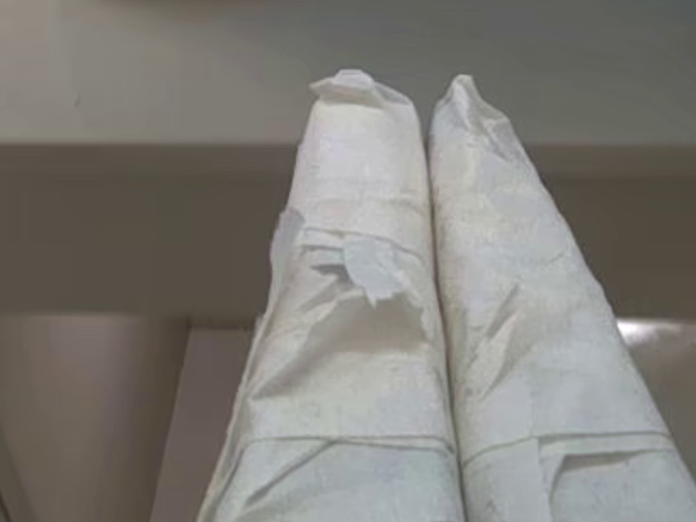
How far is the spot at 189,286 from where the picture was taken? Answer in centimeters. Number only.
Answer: 45.8
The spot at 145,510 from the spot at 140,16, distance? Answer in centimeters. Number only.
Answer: 48.2
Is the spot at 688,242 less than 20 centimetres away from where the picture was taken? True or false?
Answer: false
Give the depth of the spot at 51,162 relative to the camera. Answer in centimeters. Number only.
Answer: 40.7
